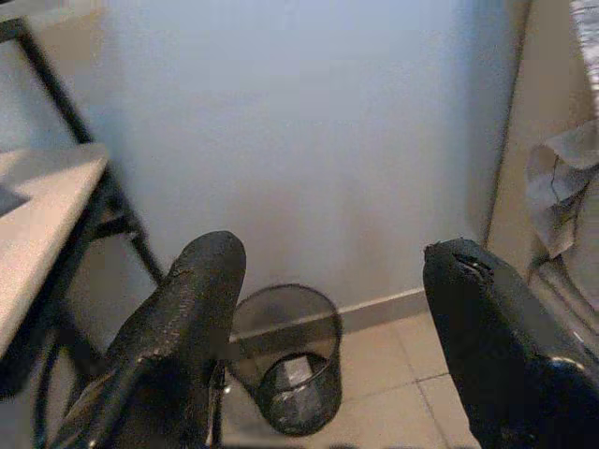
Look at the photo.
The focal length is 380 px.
Question: From the camera, how far is the bin @ x=286, y=355? Tell me briefly.
Answer: It's 97.2 cm away.

Question: Say how far the point at x=79, y=185 is from the bin @ x=286, y=355. Tell me briefly.
Answer: Somewhere around 67.8 cm.

Question: Compute the norm of the vector from the point at x=577, y=208 to the point at x=48, y=206. Tell me briefly.
Answer: About 77.1 cm.

Question: Compute the depth of the point at x=577, y=208 in camera coordinates. Tell me briefly.
Answer: Looks like 63.1 cm.

Question: How much further away from here is the point at x=371, y=80 than the point at x=8, y=226? Tell me briefly.
Answer: Roughly 24.5 cm farther from the camera.

Question: Would the point at x=79, y=185 be farther from the viewpoint than the point at x=276, y=106? Reply YES or NO.
Answer: NO

Question: Need depth of the point at x=48, y=206 from the camera. Tell me briefly.
Answer: 42.3 cm, roughly.

